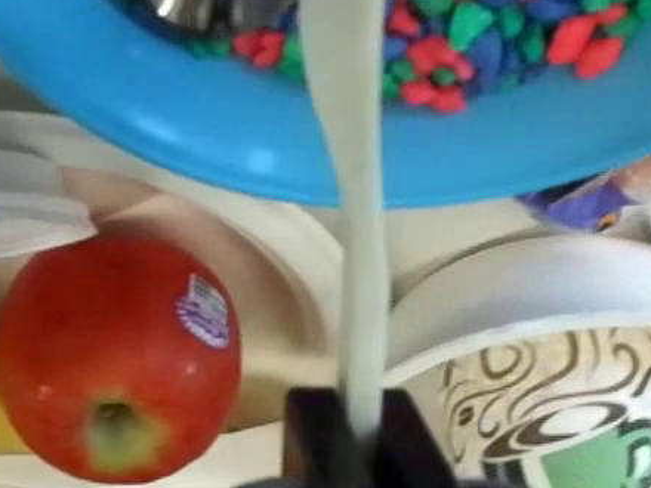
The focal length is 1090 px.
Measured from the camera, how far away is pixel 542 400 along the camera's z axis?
0.32 meters

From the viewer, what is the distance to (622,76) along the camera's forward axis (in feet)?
0.75

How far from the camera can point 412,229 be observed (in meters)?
0.34

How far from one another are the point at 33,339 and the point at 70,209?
0.148 feet

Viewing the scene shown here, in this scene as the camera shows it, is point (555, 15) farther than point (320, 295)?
No

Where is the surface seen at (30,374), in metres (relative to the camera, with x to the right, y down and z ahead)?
(-0.082, 0.036, 0.293)

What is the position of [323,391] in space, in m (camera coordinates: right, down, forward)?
(-0.001, 0.022, 0.165)

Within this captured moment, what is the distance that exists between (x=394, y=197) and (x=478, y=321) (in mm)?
80

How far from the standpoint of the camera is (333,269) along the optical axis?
33.0cm

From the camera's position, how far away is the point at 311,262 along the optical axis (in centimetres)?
32.7

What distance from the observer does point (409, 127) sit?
0.24 metres

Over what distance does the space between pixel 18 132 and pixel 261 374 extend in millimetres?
138

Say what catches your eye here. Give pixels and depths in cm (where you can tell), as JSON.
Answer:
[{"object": "apple", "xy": [117, 363], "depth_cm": 29.0}, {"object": "white plastic spoon", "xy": [361, 111]}]

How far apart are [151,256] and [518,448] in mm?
118

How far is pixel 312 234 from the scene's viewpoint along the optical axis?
317 millimetres

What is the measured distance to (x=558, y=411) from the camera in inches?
12.41

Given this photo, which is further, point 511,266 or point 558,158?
point 511,266

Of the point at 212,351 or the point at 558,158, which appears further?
the point at 212,351
